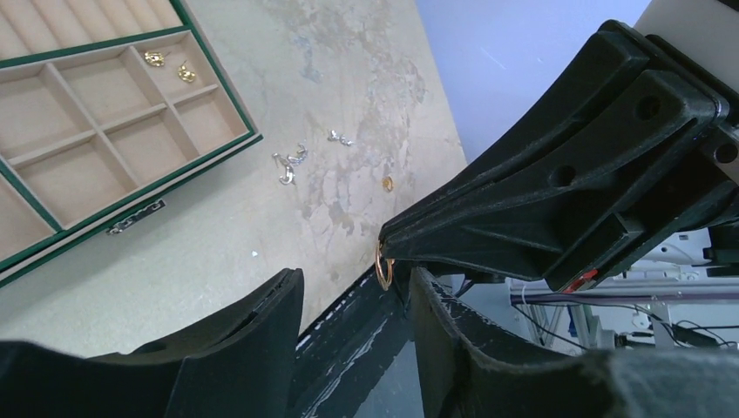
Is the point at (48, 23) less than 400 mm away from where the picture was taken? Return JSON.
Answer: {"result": true}
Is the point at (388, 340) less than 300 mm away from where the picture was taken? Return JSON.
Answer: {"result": false}
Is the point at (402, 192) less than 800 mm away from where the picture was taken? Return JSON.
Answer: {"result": true}
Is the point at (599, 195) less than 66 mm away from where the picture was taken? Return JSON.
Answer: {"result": false}
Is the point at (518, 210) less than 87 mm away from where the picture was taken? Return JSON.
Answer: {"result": false}
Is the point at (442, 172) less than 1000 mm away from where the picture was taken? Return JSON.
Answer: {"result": true}
